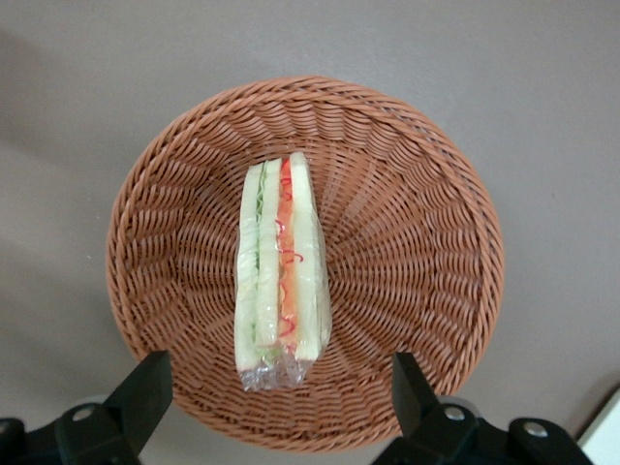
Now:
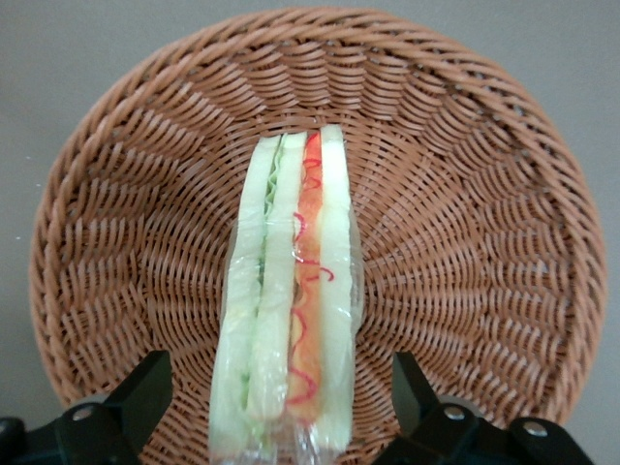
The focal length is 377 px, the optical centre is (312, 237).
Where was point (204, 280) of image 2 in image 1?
[224, 271]
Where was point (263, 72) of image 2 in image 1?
[244, 123]
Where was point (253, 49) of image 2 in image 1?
[235, 112]
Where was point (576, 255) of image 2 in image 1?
[476, 223]
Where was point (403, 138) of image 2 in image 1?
[353, 150]
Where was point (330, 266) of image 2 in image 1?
[300, 252]
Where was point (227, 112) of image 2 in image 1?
[223, 151]
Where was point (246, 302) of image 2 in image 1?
[249, 281]
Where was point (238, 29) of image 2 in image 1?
[223, 100]
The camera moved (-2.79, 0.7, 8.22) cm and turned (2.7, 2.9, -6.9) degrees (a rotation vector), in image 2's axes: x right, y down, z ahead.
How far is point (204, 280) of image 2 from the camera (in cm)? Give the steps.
In image 1: (224, 271)
Lens distortion: small
Without the rotation = (224, 271) rotated by (-2.7, -2.9, 6.9) degrees = (199, 277)
Shift in x = 199 - 204 = -5 px, too small to triangulate
Estimated depth: about 23.4 cm
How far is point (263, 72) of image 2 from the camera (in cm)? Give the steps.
In image 1: (244, 123)
Lens distortion: small
Without the rotation = (244, 123) rotated by (-2.7, -2.9, 6.9) degrees = (238, 133)
Shift in y = 133 - 72 = 61 px
Pixels from centre = 133 - 237 = -104 px
Depth = (focal length * move down - pixels from centre * move ahead) / shift = (377 * 0.7 - (-104) * 8.22) / 61 = (263.9 - (-854.88)) / 61 = 1118.78 / 61 = 18.3 cm
